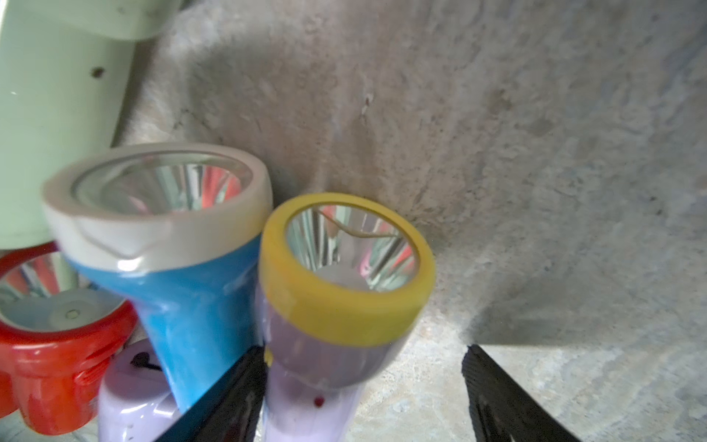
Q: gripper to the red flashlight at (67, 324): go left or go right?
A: left
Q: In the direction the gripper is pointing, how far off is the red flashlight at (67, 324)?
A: 0.3 in
